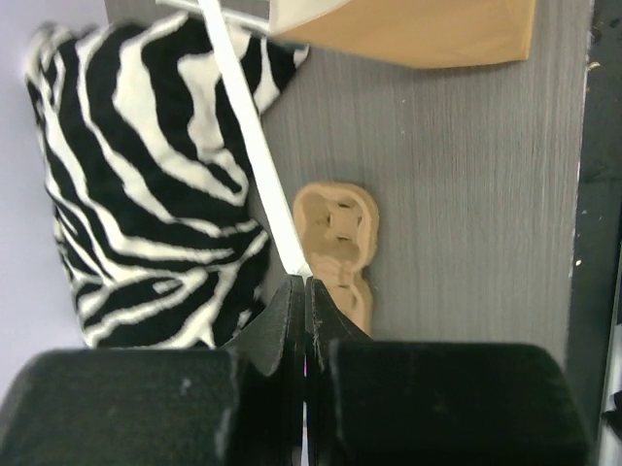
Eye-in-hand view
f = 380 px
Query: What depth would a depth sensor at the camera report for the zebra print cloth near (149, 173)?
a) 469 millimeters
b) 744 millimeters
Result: a
